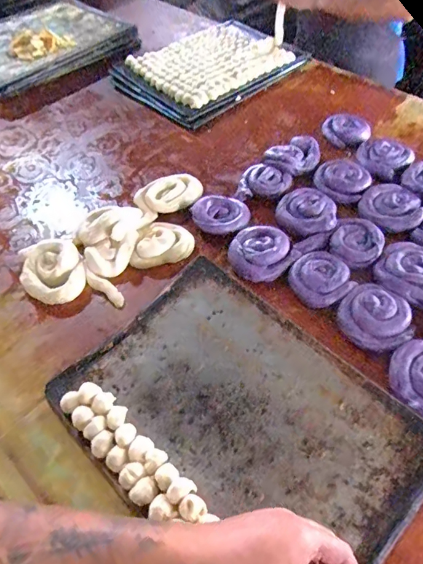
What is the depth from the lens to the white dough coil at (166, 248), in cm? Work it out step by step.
Opposite edges: (130, 257), (195, 244)
Physical size across the line of sight ≈ 11.7 cm
Size in the image = sqrt((195 - 130)^2 + (257 - 244)^2) = 66 px
Focal length ≈ 420 px
Depth = focal length * physical size / size in the image = 420 * 11.7 / 66 = 74.5 cm
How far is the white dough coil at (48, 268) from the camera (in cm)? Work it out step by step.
Opposite edges: (19, 275), (85, 275)
Physical size across the line of sight ≈ 11.5 cm
Size in the image = 85 - 19 = 66 px
Depth = focal length * physical size / size in the image = 420 * 11.5 / 66 = 73.2 cm
